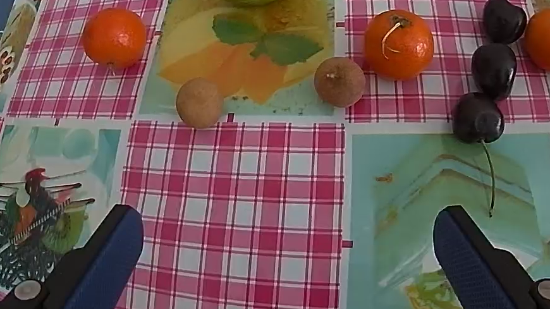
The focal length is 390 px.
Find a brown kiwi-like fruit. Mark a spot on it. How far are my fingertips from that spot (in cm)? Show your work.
Where the fingertips would meet: pixel (285, 204), depth: about 13.1 cm
Brown kiwi-like fruit: pixel (338, 81), depth: about 18.6 cm
Forward = object depth - fingertip depth = 18.6 - 13.1 = 5.5 cm
Right of the fingertips: about 2.6 cm
Down from the fingertips: about -4.5 cm
Straight-line distance = sqrt(forward^2 + right^2 + down^2) = sqrt(5.5^2 + 2.6^2 + (-4.5)^2) = 7.6 cm
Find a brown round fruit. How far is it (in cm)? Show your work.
Location: (198, 100)
Opposite edges: (199, 78), (199, 128)
Span in the image = 128 - 78 = 50 px
True span: about 2.6 cm
Distance from the camera = focal length * true span / span in the image = 390 * 2.6 / 50 = 20.3 cm
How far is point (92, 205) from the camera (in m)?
0.201
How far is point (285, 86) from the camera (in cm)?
21.4
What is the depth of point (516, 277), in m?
0.069
